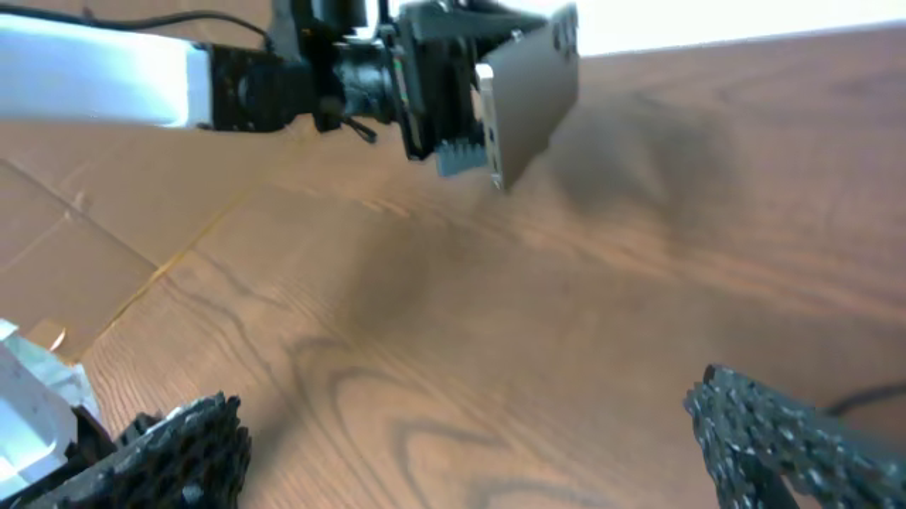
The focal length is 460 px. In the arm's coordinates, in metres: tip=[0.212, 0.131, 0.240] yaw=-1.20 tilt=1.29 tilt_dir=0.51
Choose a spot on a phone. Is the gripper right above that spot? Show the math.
Phone: pixel (531, 85)
Going straight down, the gripper lands: below the image
Offset right in the image ≈ 0.032 m
Offset up in the image ≈ 0.224 m
Image right, in the arm's axes = (cos(yaw), sin(yaw)) = (cos(-1.20), sin(-1.20)) = (0.362, -0.932)
Image up, in the arm's axes = (-sin(yaw), cos(yaw)) = (0.932, 0.362)
Move = offset right × image right + offset up × image up = 0.032 × (0.362, -0.932) + 0.224 × (0.932, 0.362) = (0.220, 0.051) m
Target = tip + move = (0.212, 0.131) + (0.220, 0.051) = (0.432, 0.182) m
Length of the move = √(0.220² + 0.051²) = 0.226 m
Lined up (within 0.02 m)? 0.226 ≥ 0.02, so no
